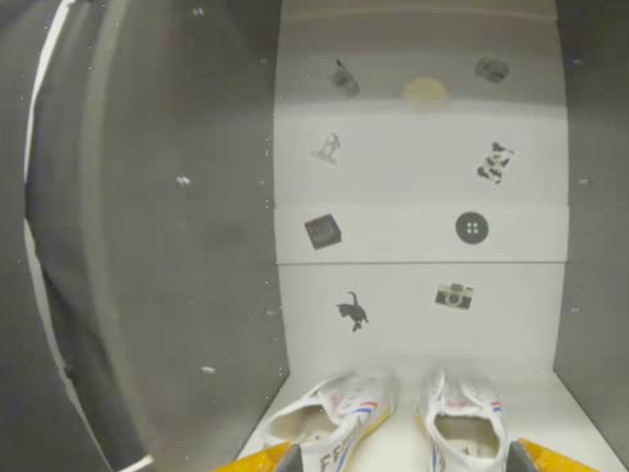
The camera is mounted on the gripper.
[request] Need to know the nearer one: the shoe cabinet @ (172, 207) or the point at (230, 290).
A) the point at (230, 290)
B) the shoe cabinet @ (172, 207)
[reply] B
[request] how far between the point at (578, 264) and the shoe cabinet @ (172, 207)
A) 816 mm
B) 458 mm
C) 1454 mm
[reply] B
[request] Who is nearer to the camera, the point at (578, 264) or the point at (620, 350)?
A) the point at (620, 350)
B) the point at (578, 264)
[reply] A
